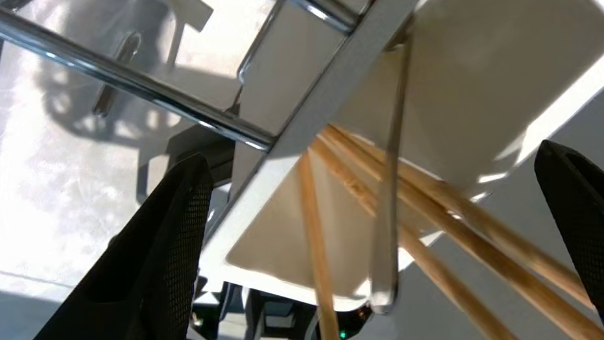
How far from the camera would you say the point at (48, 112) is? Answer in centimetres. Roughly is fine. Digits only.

76

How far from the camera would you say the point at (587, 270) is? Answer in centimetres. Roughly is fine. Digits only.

10

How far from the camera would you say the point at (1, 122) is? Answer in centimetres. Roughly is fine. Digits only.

77

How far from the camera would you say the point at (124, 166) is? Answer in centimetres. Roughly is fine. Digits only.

85

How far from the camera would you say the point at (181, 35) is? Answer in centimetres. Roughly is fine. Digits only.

69

